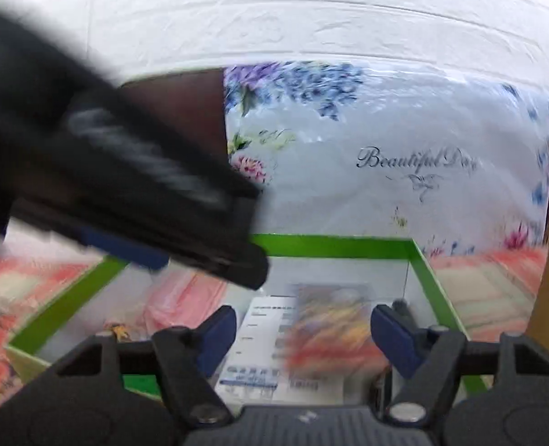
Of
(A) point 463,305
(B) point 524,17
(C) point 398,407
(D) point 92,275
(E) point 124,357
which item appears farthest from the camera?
(B) point 524,17

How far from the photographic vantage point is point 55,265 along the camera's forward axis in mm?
422

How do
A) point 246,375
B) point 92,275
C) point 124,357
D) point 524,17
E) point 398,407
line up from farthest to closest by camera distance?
point 524,17 > point 92,275 > point 246,375 > point 124,357 > point 398,407

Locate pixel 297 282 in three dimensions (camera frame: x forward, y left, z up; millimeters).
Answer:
(309, -21, -55)

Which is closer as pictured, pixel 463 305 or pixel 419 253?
pixel 419 253

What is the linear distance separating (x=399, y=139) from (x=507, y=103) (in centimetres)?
17.4

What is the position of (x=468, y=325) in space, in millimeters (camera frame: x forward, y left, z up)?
(250, -168, -90)

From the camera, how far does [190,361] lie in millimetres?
75

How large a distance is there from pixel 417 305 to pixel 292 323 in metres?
0.105

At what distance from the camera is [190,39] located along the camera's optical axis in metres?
0.368

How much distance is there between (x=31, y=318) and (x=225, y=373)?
13.5 cm

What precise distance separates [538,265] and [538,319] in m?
0.190

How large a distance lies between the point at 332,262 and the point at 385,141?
16.9 centimetres

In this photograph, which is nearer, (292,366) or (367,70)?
(292,366)

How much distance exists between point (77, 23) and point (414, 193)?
1.707ft

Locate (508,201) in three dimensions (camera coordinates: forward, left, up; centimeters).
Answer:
(38.5, -32.3, 3.3)

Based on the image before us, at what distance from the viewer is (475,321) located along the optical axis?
0.830 ft

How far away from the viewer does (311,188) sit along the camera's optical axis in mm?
392

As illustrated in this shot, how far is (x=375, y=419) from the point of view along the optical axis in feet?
0.171

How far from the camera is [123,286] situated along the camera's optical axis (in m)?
0.287

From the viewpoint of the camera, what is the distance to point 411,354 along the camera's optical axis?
0.301 feet

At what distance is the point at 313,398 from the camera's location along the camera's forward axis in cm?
16.2

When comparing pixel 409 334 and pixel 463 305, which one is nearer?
pixel 409 334
